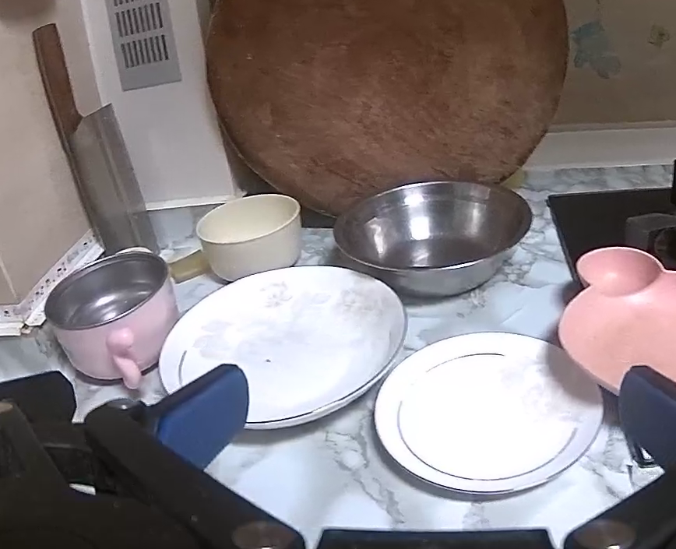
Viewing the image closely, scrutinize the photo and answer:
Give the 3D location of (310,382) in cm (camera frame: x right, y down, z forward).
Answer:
(-2.3, 8.4, 44.7)

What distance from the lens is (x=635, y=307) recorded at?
0.426 metres

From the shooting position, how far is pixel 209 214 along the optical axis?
24.76 inches

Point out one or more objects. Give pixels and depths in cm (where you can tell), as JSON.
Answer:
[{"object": "large white plate", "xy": [286, 339], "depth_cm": 50.1}, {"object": "pink steel-lined cup", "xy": [110, 312]}, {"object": "steel bowl", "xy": [434, 234], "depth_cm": 58.8}, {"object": "cream bowl", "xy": [251, 234]}, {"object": "small white plate", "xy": [488, 409], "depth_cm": 38.8}]

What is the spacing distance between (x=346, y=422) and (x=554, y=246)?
0.979ft

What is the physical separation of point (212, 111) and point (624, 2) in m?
0.514

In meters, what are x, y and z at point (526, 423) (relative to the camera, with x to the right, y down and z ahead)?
(0.124, 0.103, 0.370)

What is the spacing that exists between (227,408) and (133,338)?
0.358 m

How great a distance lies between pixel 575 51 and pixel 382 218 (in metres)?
0.335

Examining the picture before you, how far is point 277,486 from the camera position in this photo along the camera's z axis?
0.369 metres

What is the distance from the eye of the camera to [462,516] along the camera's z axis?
12.70 inches

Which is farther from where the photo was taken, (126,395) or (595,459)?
(126,395)

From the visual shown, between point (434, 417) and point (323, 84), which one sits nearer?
point (434, 417)

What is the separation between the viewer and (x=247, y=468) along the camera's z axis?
38.7 centimetres

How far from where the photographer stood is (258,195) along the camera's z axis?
651 mm

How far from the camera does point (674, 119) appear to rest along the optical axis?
2.161ft

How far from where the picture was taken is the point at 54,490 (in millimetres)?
64

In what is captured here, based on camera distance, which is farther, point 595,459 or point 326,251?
point 326,251
